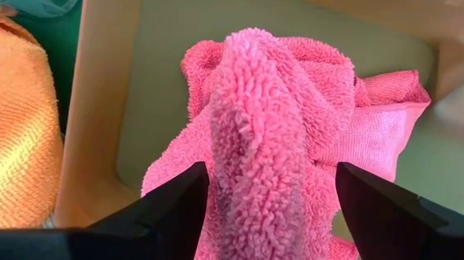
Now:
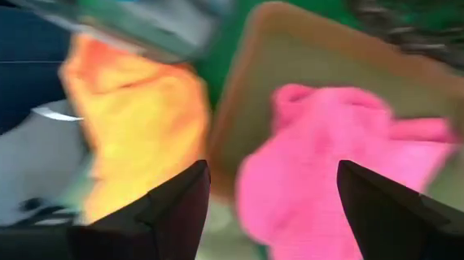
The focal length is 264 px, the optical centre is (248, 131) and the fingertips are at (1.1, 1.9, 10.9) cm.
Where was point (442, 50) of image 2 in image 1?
out of view
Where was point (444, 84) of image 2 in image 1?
[417, 21]
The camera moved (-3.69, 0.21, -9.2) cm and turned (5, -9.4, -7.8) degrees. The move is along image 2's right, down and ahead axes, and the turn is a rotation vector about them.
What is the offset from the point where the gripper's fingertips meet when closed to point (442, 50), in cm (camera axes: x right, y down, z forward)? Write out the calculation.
Same point in image 1: out of view, so can't triangulate
Estimated depth ≈ 18.7 cm
Right of the camera ≈ 13.9 cm
Down from the camera ≈ -5.8 cm
Offset = (right, down, depth) - fingertips = (13.9, -5.8, 18.7) - (1.1, 1.9, 10.9) = (12.8, -7.7, 7.8) cm
If I closed now, would that point be between the fingertips? no
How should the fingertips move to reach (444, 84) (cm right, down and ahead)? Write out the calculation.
Same point in image 1: (417, 21)
Lens distortion: small
With the camera's turn undone = (417, 21) rotated by (-5, 9.4, 7.8) degrees = (493, 63)
Disparity in x = 493 - 444 = 49 px
Pixels from centre = 493 - 248 = 245 px
Depth = (focal length · move right - pixels from centre · move ahead) / disparity = (264 · (-3.69) - 245 · (-9.2)) / 49 = (-974.16 - (-2254)) / 49 = 1279.84 / 49 = 26.1 cm
Right of the camera ≈ 19.6 cm
Down from the camera ≈ -4.6 cm
Offset = (right, down, depth) - fingertips = (19.6, -4.6, 26.1) - (1.1, 1.9, 10.9) = (18.5, -6.5, 15.2) cm
If I closed now, would that point be between the fingertips? no
